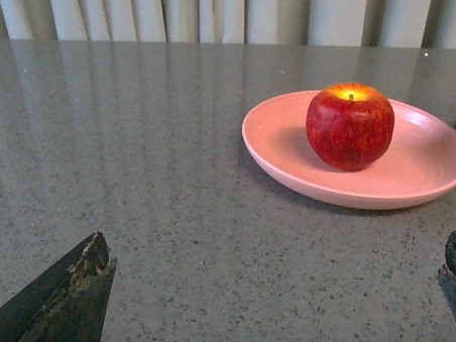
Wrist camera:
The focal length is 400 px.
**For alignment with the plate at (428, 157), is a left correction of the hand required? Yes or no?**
No

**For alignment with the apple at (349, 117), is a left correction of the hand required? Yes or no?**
No

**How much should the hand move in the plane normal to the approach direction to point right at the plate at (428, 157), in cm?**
Right by 16.4 cm and down by 11.2 cm

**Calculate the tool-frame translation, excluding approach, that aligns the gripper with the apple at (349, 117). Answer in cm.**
Right by 8.0 cm and down by 6.1 cm

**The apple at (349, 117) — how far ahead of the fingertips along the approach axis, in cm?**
20.2 cm

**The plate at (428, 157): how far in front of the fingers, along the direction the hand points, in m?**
0.229 m

